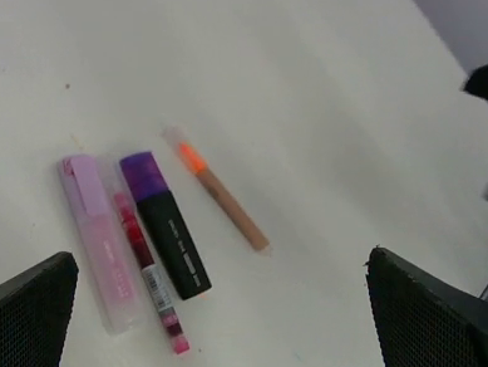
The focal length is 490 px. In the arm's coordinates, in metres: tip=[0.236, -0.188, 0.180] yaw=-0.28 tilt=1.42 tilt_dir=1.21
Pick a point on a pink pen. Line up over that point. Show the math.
Pink pen: pixel (82, 181)
Where the gripper would land: (79, 364)
Error right in the picture ≈ -0.017 m
Error up in the picture ≈ 0.113 m
Picture right, in the arm's axes = (cos(yaw), sin(yaw)) = (cos(-0.28), sin(-0.28)) = (0.961, -0.276)
Picture up, in the arm's axes = (-sin(yaw), cos(yaw)) = (0.276, 0.961)
Move = error right × picture right + error up × picture up = -0.017 × (0.961, -0.276) + 0.113 × (0.276, 0.961) = (0.015, 0.113) m
New position = tip + move = (0.236, -0.188) + (0.015, 0.113) = (0.251, -0.075) m
Length of the move = √(0.015² + 0.113²) = 0.114 m
Already lined up (within 0.02 m)? 0.114 ≥ 0.02, so no
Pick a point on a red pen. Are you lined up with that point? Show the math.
Red pen: pixel (151, 273)
Where the gripper would land: (79, 364)
Error right in the picture ≈ 0.036 m
Error up in the picture ≈ 0.059 m
Picture right, in the arm's axes = (cos(yaw), sin(yaw)) = (cos(-0.28), sin(-0.28)) = (0.961, -0.276)
Picture up, in the arm's axes = (-sin(yaw), cos(yaw)) = (0.276, 0.961)
Move = error right × picture right + error up × picture up = 0.036 × (0.961, -0.276) + 0.059 × (0.276, 0.961) = (0.051, 0.047) m
New position = tip + move = (0.236, -0.188) + (0.051, 0.047) = (0.287, -0.141) m
Length of the move = √(0.051² + 0.047²) = 0.069 m
Lined up (within 0.02 m)? 0.069 ≥ 0.02, so no
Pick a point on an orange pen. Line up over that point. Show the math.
Orange pen: pixel (193, 160)
Where the gripper would land: (79, 364)
Error right in the picture ≈ 0.063 m
Error up in the picture ≈ 0.154 m
Picture right, in the arm's axes = (cos(yaw), sin(yaw)) = (cos(-0.28), sin(-0.28)) = (0.961, -0.276)
Picture up, in the arm's axes = (-sin(yaw), cos(yaw)) = (0.276, 0.961)
Move = error right × picture right + error up × picture up = 0.063 × (0.961, -0.276) + 0.154 × (0.276, 0.961) = (0.103, 0.131) m
New position = tip + move = (0.236, -0.188) + (0.103, 0.131) = (0.339, -0.057) m
Length of the move = √(0.103² + 0.131²) = 0.167 m
Already lined up (within 0.02 m)? 0.167 ≥ 0.02, so no
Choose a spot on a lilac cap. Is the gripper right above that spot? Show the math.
Lilac cap: pixel (139, 169)
Where the gripper would land: (79, 364)
Error right in the picture ≈ 0.019 m
Error up in the picture ≈ 0.128 m
Picture right, in the arm's axes = (cos(yaw), sin(yaw)) = (cos(-0.28), sin(-0.28)) = (0.961, -0.276)
Picture up, in the arm's axes = (-sin(yaw), cos(yaw)) = (0.276, 0.961)
Move = error right × picture right + error up × picture up = 0.019 × (0.961, -0.276) + 0.128 × (0.276, 0.961) = (0.054, 0.118) m
New position = tip + move = (0.236, -0.188) + (0.054, 0.118) = (0.290, -0.070) m
Length of the move = √(0.054² + 0.118²) = 0.130 m
Lined up (within 0.02 m)? 0.130 ≥ 0.02, so no
